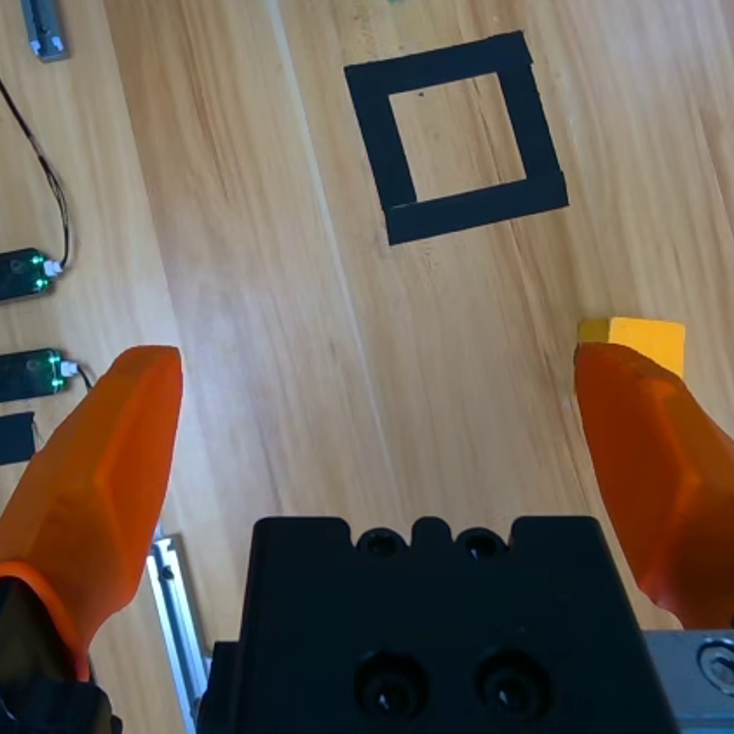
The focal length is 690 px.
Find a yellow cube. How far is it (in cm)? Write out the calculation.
Location: (658, 340)
Opposite edges: (591, 319), (683, 351)
Span in the image = sqrt((683 - 591)^2 + (351 - 319)^2) = 97 px
Real span ≈ 4.7 cm
Depth = focal length * real span / span in the image = 690 * 4.7 / 97 = 33.4 cm
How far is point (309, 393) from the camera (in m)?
0.360
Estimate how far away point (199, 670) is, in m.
0.339
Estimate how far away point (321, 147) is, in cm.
36.9
